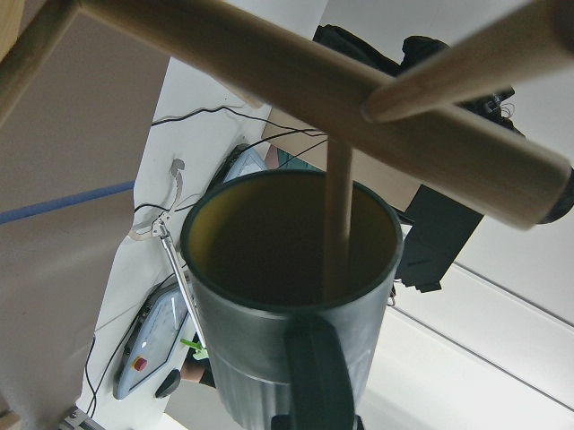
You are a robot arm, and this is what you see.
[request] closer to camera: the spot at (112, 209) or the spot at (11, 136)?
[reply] the spot at (11, 136)
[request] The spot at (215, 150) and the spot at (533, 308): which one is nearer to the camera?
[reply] The spot at (215, 150), it seems.
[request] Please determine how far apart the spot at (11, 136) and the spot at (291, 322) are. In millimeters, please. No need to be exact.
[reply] Approximately 279 millimetres.
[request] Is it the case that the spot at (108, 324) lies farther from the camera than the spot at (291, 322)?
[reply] yes
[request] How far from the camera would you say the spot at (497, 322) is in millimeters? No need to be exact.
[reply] Looks like 2293 millimetres.
